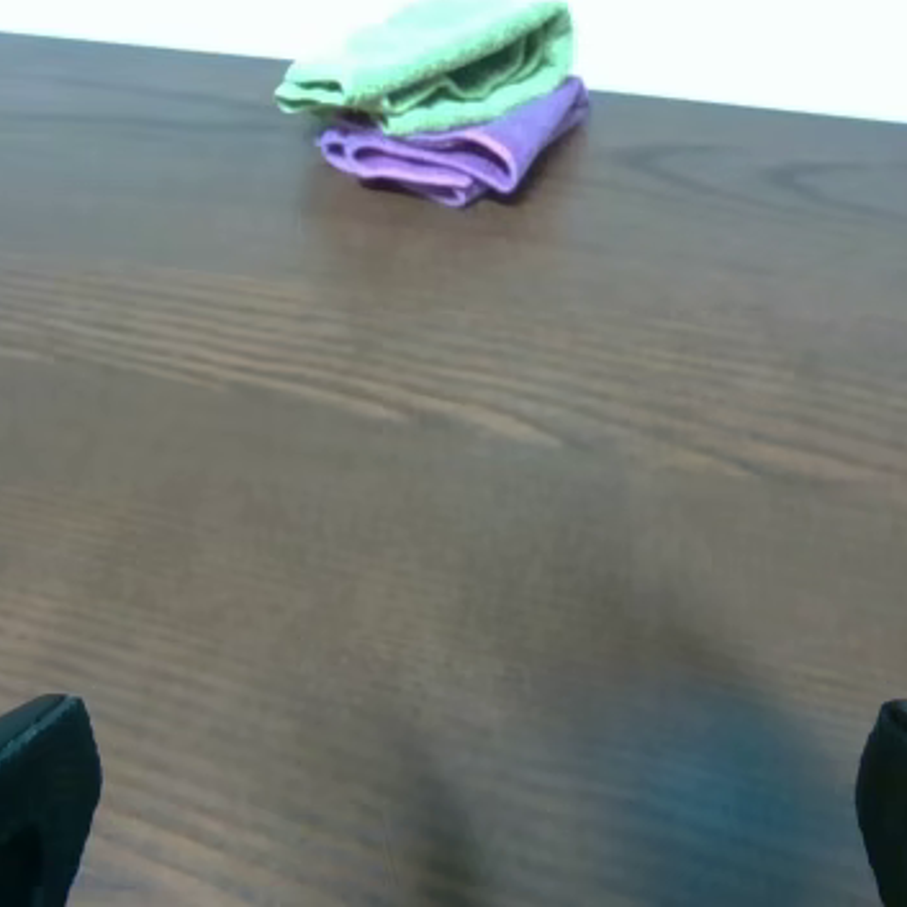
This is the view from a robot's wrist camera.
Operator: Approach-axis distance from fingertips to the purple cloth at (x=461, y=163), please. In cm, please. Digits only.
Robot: 38.8
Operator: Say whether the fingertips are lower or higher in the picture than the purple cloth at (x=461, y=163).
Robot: Lower.
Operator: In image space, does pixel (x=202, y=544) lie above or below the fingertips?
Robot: Above.
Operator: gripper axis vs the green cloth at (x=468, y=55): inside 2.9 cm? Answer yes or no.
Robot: No.
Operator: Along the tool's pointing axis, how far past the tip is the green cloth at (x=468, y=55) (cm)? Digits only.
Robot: 41.5
